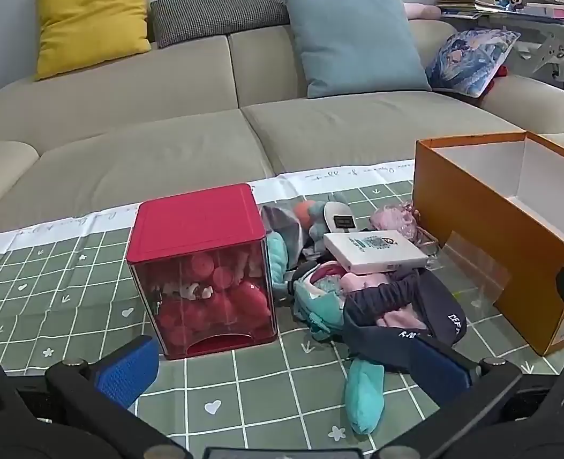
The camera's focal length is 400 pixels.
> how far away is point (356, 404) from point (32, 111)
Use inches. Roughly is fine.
55 in
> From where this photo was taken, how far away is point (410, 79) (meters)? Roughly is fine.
1.22 m
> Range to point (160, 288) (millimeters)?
326 mm
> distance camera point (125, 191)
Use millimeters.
739 mm
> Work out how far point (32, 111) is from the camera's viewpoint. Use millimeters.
1166 mm
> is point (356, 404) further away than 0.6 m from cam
Nope
